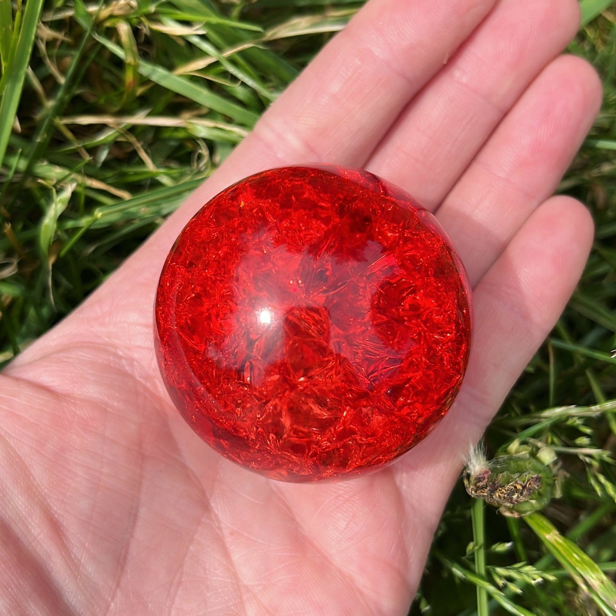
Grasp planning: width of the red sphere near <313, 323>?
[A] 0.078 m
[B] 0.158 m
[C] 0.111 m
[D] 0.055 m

D

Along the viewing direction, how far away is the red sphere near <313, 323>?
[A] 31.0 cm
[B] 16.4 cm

B

